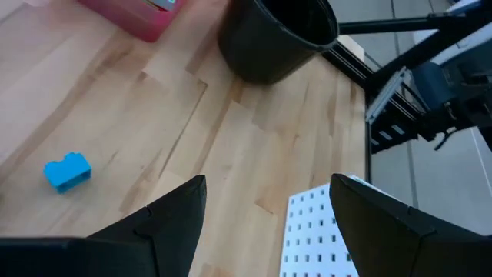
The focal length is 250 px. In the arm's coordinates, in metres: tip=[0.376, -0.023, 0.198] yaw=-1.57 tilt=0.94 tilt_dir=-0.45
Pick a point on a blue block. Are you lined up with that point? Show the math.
Blue block: at (67, 171)
Going straight down, the gripper lands at: (159, 233)
Offset right in the picture ≈ -0.096 m
Offset up in the picture ≈ 0.045 m
Picture right, in the arm's axes = (cos(yaw), sin(yaw)) = (cos(-1.57), sin(-1.57)) = (0.001, -1.000)
Picture up, in the arm's axes = (-sin(yaw), cos(yaw)) = (1.000, 0.001)
Move = offset right × picture right + offset up × picture up = -0.096 × (0.001, -1.000) + 0.045 × (1.000, 0.001) = (0.045, 0.096) m
Target = tip + move = (0.376, -0.023) + (0.045, 0.096) = (0.421, 0.073) m
Length of the move = √(0.045² + 0.096²) = 0.106 m
Lined up (within 0.02 m)? 0.106 ≥ 0.02, so no
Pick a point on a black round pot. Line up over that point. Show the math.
Black round pot: at (277, 35)
Going straight down, the gripper lands at: (159, 233)
Offset right in the picture ≈ 0.085 m
Offset up in the picture ≈ 0.238 m
Picture right, in the arm's axes = (cos(yaw), sin(yaw)) = (cos(-1.57), sin(-1.57)) = (0.001, -1.000)
Picture up, in the arm's axes = (-sin(yaw), cos(yaw)) = (1.000, 0.001)
Move = offset right × picture right + offset up × picture up = 0.085 × (0.001, -1.000) + 0.238 × (1.000, 0.001) = (0.238, -0.085) m
Target = tip + move = (0.376, -0.023) + (0.238, -0.085) = (0.614, -0.108) m
Length of the move = √(0.238² + (-0.085)²) = 0.253 m
Already lined up (within 0.02 m)? 0.253 ≥ 0.02, so no
